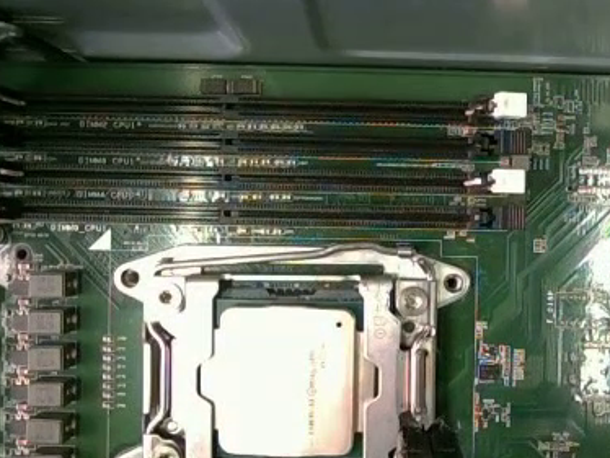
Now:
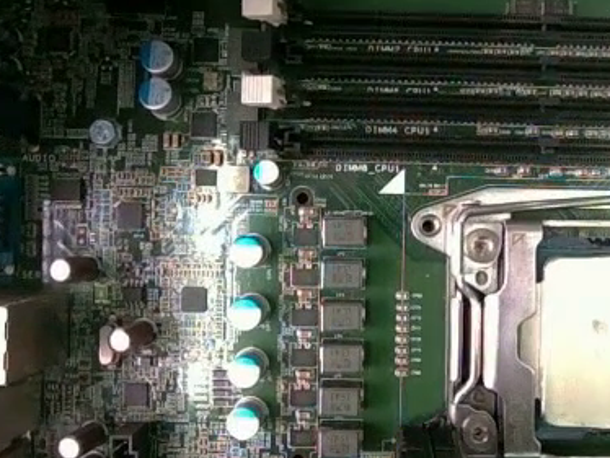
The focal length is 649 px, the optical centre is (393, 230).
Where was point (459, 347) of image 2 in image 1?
[150, 385]
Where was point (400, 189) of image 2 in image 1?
[107, 246]
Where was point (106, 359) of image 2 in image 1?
out of view
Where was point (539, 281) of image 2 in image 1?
[215, 327]
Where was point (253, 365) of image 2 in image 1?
out of view
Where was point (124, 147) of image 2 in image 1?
out of view
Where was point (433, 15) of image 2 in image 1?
[132, 95]
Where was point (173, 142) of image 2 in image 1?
out of view
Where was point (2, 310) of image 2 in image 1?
out of view
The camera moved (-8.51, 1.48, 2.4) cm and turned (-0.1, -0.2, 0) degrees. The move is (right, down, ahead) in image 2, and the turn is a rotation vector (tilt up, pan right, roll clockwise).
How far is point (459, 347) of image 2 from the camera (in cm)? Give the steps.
Same point in image 1: (150, 385)
Lens distortion: small
Corrected for the turn = (150, 385) rotated by (0.1, 0.2, 0) degrees = (153, 384)
Parallax in x = 153 - 459 = -306 px
Pixels from centre = 153 - 393 = -240 px
Depth = (focal length * move right - pixels from centre * move ahead) / parallax = (649 * (-8.51) - (-240) * 2.4) / (-306) = (-5522.99 - (-576)) / (-306) = -4946.99 / (-306) = 16.2 cm
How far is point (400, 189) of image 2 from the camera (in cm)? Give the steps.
Same point in image 1: (107, 246)
Lens distortion: small
Corrected for the turn = (107, 246) rotated by (0.1, 0.2, 0) degrees = (110, 245)
Parallax in x = 110 - 400 = -290 px
Pixels from centre = 110 - 393 = -283 px
Depth = (focal length * move right - pixels from centre * move ahead) / parallax = (649 * (-8.51) - (-283) * 2.4) / (-290) = (-5522.99 - (-679.2)) / (-290) = -4843.79 / (-290) = 16.7 cm
